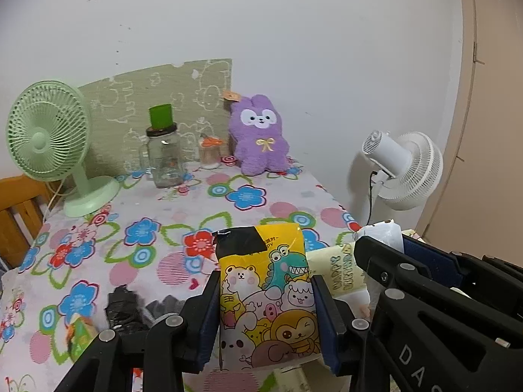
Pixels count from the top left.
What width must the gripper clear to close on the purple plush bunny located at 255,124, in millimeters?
116 millimeters.
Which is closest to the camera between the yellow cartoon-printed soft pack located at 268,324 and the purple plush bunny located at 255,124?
The yellow cartoon-printed soft pack.
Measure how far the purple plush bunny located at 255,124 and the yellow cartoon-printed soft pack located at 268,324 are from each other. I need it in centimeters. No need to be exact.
51 centimeters.
